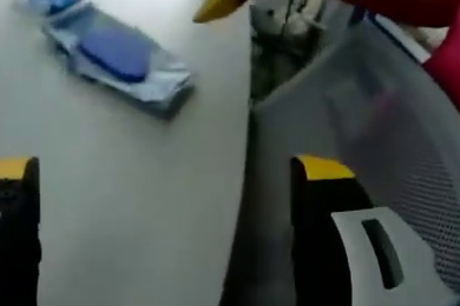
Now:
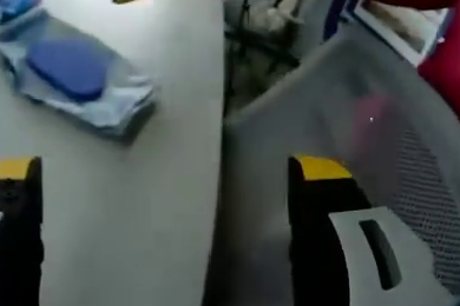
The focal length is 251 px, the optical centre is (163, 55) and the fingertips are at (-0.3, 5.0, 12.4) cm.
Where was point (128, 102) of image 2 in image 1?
[171, 83]
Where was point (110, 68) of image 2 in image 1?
[152, 56]
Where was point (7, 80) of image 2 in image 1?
[61, 62]
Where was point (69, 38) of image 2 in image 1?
[114, 29]
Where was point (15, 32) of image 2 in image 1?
[66, 22]
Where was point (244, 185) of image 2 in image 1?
[269, 168]
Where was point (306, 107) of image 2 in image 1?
[322, 98]
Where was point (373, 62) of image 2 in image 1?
[383, 60]
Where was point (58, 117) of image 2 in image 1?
[109, 93]
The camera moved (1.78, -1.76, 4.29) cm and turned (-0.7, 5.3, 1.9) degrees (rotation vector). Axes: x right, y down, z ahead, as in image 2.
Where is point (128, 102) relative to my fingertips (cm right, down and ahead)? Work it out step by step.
In image 1: (171, 83)
Lens distortion: small
Without the rotation = (171, 83) rotated by (0.7, -5.3, -1.9) degrees = (149, 80)
Shift in y = 80 - 102 = -22 px
Pixels from centre = 80 - 55 = 25 px
Depth = (focal length * move down - pixels from centre * move ahead) / shift = (251 * (-1.76) - 25 * 4.29) / (-22) = (-441.76 - 107.25) / (-22) = -549.01 / (-22) = 25.0 cm
Right of the camera = (x - centre x) * depth / focal length = (128 - 163) * 25.0 / 251 = -3.5 cm
Down from the camera = (y - centre y) * depth / focal length = (102 - 55) * 25.0 / 251 = 4.7 cm
Offset = (right, down, depth) - fingertips = (-3.5, 4.7, 25.0) - (-0.3, 5.0, 12.4) = (-3.2, -0.3, 12.6) cm
Between the fingers? no
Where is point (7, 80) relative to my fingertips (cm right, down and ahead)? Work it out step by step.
In image 1: (61, 62)
Lens distortion: too large to triangulate
Depth ≈ 23.7 cm
Right of the camera ≈ -17.1 cm
Down from the camera ≈ 2.7 cm
Offset = (right, down, depth) - fingertips = (-17.1, 2.7, 23.7) - (-0.3, 5.0, 12.4) = (-16.8, -2.3, 11.3) cm
Between the fingers? no
